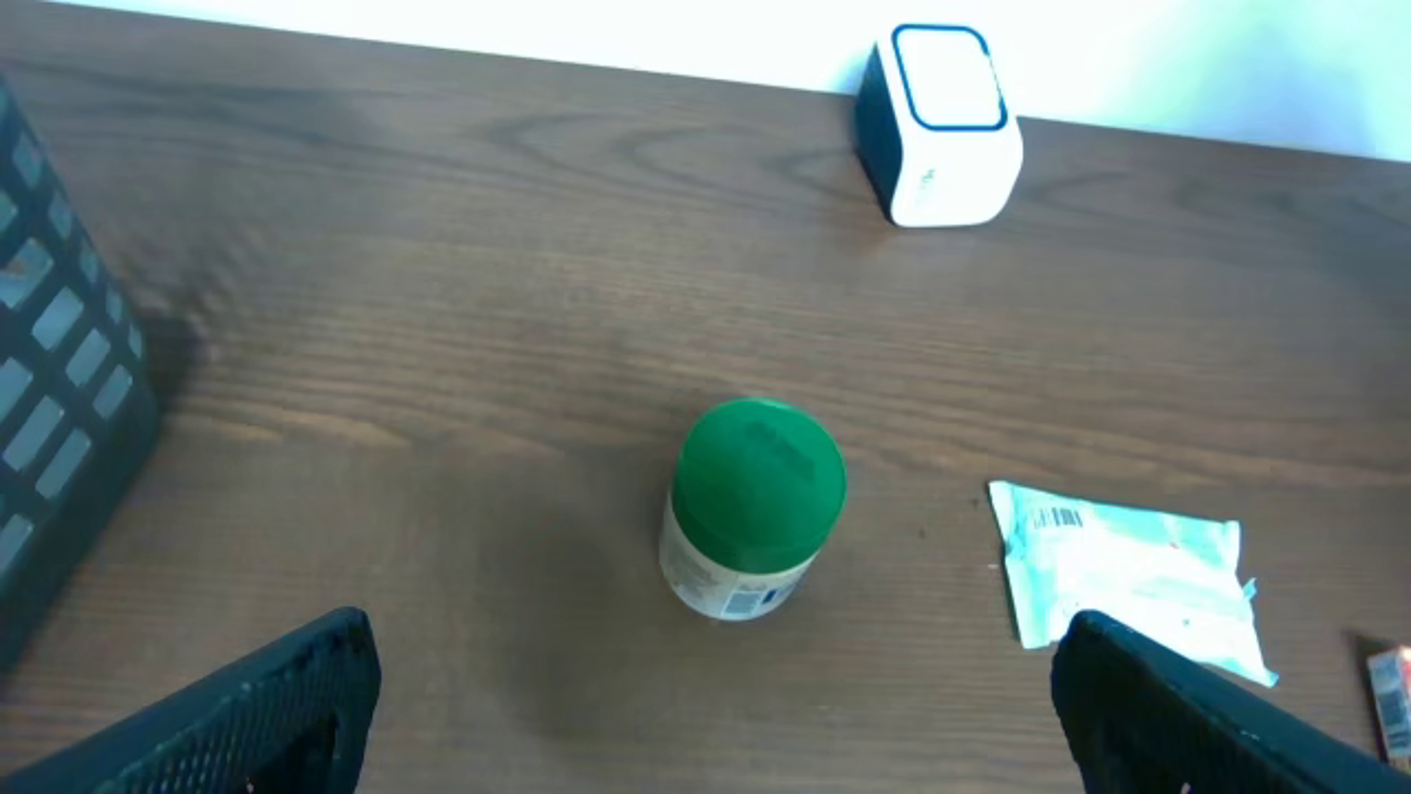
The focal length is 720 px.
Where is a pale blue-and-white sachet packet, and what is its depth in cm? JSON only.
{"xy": [1134, 563], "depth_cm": 34.5}
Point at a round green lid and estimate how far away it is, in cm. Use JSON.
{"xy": [761, 473], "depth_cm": 27.0}
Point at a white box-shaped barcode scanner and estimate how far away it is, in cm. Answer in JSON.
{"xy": [938, 129], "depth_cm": 45.8}
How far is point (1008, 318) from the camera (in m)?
0.461
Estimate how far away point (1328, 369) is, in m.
0.479
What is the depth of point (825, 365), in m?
0.417
